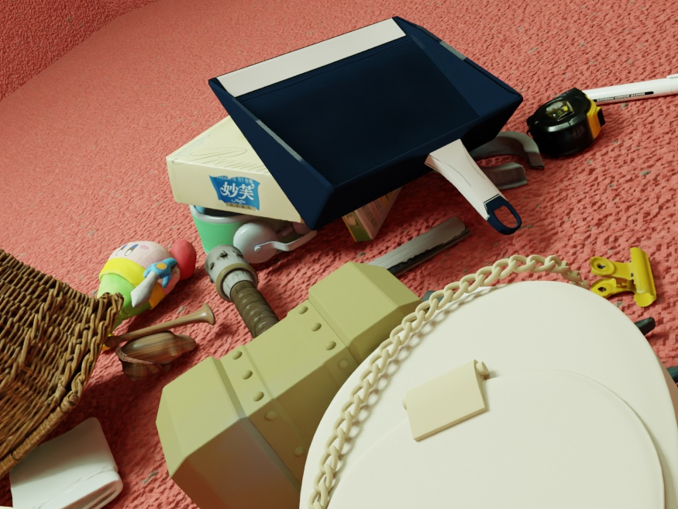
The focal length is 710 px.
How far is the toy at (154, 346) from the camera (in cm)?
68.7
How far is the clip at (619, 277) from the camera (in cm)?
52.5
